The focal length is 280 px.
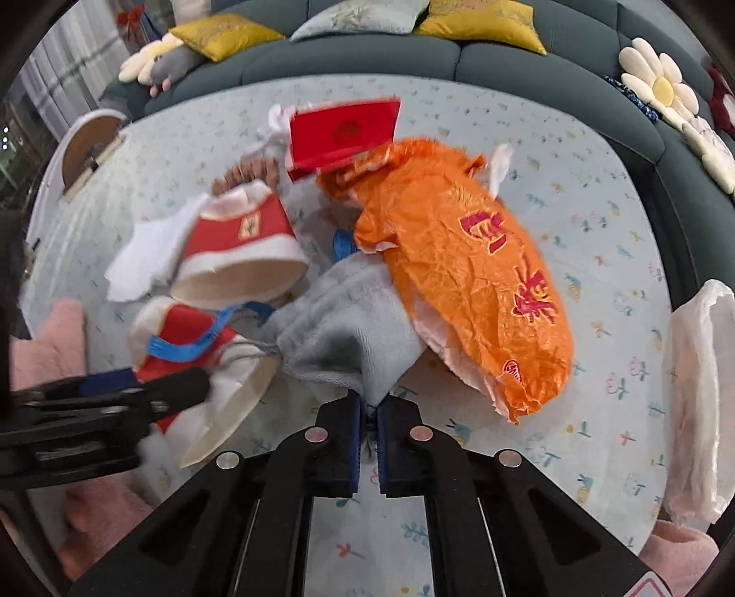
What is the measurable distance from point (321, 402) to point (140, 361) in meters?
0.113

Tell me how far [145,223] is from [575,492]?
0.443 m

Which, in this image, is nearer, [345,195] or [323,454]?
[323,454]

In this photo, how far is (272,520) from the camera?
45 millimetres

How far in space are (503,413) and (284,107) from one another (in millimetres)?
415

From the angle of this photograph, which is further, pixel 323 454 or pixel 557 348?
pixel 557 348

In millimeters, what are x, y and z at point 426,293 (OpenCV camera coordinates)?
(22, -6, 107)

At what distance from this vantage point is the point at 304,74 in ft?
2.050

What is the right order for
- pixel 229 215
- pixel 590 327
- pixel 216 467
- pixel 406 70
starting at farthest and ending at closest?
1. pixel 406 70
2. pixel 229 215
3. pixel 590 327
4. pixel 216 467

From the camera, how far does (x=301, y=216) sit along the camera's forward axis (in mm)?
209

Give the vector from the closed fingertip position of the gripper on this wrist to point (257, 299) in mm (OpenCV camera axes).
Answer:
(-71, -43, 41)

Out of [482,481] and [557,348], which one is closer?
[482,481]

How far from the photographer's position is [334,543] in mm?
114

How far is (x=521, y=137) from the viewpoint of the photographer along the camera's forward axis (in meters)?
0.240

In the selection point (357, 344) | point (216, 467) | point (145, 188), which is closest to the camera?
point (216, 467)

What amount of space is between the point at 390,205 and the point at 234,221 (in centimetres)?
11.5

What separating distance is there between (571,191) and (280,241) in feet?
0.841

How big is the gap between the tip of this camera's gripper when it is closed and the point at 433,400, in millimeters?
39

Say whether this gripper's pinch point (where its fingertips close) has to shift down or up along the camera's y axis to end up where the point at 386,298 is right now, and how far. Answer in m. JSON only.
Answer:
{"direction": "up", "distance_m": 0.041}

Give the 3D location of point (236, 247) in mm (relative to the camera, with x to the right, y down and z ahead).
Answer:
(-77, -36, 151)

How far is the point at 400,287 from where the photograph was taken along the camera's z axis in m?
0.112

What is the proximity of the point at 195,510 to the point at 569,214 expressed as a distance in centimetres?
28.9

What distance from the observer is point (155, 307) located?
0.131 metres

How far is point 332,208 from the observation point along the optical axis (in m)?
0.208

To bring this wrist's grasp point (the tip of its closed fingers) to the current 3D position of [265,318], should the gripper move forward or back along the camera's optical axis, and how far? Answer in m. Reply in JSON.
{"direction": "forward", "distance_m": 0.042}

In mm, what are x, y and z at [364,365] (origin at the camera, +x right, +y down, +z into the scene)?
(-2, 20, 103)

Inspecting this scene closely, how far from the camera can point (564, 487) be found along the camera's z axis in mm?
113
